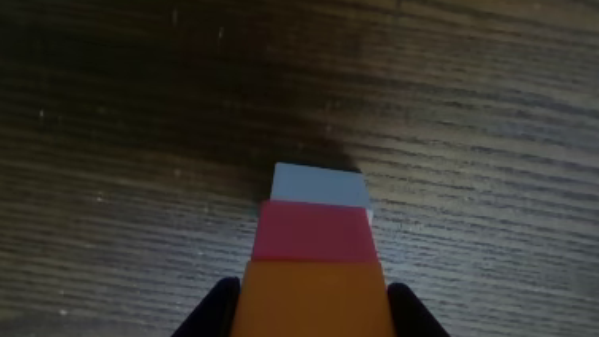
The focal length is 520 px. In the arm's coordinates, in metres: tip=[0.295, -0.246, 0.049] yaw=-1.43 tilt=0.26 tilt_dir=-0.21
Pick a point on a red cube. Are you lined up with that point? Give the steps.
Red cube: pixel (315, 231)
Going straight down, the gripper lands at: (307, 314)
Gap right in the image ≈ 0.002 m
Gap up in the image ≈ 0.010 m
Image right, in the arm's axes = (cos(yaw), sin(yaw)) = (cos(-1.43), sin(-1.43)) = (0.140, -0.990)
Image up, in the arm's axes = (-sin(yaw), cos(yaw)) = (0.990, 0.140)
Move = gap right * image right + gap up * image up = 0.002 * (0.140, -0.990) + 0.010 * (0.990, 0.140) = (0.010, -0.001) m
Goal = tip + move = (0.295, -0.246) + (0.010, -0.001) = (0.305, -0.247) m
Length of the move = sqrt(0.010^2 + (-0.001)^2) = 0.010 m
Lined up (within 0.02 m)? 0.010 < 0.02, so yes
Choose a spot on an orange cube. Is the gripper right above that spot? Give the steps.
Orange cube: pixel (310, 331)
Going straight down, the gripper lands at: (307, 314)
Gap right in the image ≈ 0.000 m
Gap up in the image ≈ 0.009 m (measured parallel to the ground, though from here the point appears below the landing spot)
Image right, in the arm's axes = (cos(yaw), sin(yaw)) = (cos(-1.43), sin(-1.43)) = (0.140, -0.990)
Image up, in the arm's axes = (-sin(yaw), cos(yaw)) = (0.990, 0.140)
Move = gap right * image right + gap up * image up = 0.000 * (0.140, -0.990) + 0.009 * (0.990, 0.140) = (0.009, 0.001) m
Goal = tip + move = (0.295, -0.246) + (0.009, 0.001) = (0.304, -0.245) m
Length of the move = sqrt(0.009^2 + 0.001^2) = 0.009 m
Lined up (within 0.02 m)? 0.009 < 0.02, so yes
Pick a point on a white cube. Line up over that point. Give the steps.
White cube: pixel (320, 183)
Going straight down, the gripper lands at: (307, 314)
Gap right in the image ≈ 0.004 m
Gap up in the image ≈ 0.009 m
Image right, in the arm's axes = (cos(yaw), sin(yaw)) = (cos(-1.43), sin(-1.43)) = (0.140, -0.990)
Image up, in the arm's axes = (-sin(yaw), cos(yaw)) = (0.990, 0.140)
Move = gap right * image right + gap up * image up = 0.004 * (0.140, -0.990) + 0.009 * (0.990, 0.140) = (0.009, -0.003) m
Goal = tip + move = (0.295, -0.246) + (0.009, -0.003) = (0.304, -0.249) m
Length of the move = sqrt(0.009^2 + (-0.003)^2) = 0.009 m
Lined up already (within 0.02 m)? 0.009 < 0.02, so yes
